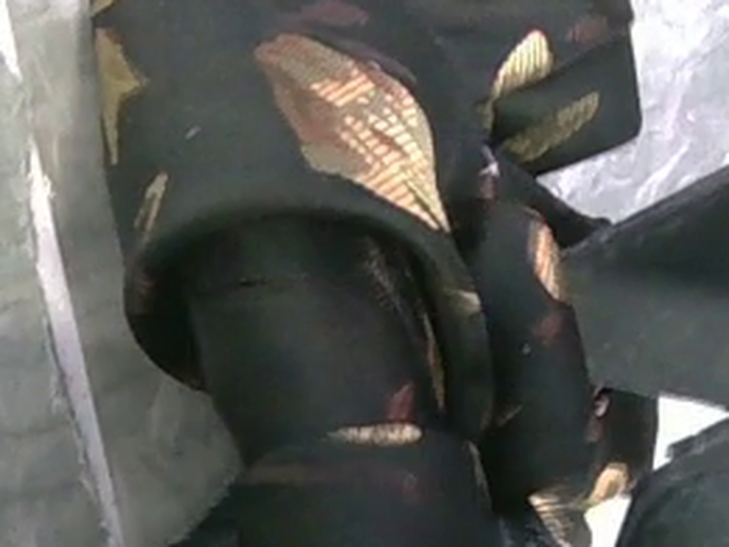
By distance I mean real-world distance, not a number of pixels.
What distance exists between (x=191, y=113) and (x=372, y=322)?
1.15 inches

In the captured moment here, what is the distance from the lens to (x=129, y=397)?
14.0 cm

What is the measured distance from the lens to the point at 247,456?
11.0cm

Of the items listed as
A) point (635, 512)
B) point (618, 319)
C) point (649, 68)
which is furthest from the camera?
point (649, 68)

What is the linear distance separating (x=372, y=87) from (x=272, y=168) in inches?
0.63

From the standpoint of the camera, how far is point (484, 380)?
0.394 ft

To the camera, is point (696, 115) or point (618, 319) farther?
point (696, 115)

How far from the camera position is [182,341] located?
123 mm

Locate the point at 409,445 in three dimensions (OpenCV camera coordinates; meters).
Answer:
(0.004, 0.017, 0.108)

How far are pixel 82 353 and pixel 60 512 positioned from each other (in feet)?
0.07

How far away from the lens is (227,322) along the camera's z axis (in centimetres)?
11.0

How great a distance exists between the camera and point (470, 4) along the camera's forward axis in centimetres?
15.0

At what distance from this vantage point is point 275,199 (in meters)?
0.11

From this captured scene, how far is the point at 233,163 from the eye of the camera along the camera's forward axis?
0.366ft

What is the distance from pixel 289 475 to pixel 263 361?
0.039 ft

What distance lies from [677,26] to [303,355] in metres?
0.13

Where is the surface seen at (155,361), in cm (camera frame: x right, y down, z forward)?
(-2.4, 1.0, 13.0)

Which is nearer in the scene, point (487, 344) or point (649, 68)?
point (487, 344)

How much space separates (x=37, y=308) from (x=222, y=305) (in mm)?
33

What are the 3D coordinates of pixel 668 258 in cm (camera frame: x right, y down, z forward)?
(4.0, -0.2, 14.3)

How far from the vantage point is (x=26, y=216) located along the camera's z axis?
0.428 ft

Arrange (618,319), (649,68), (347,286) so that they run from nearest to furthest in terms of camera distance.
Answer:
(347,286) < (618,319) < (649,68)

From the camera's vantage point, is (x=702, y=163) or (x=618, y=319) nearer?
(x=618, y=319)
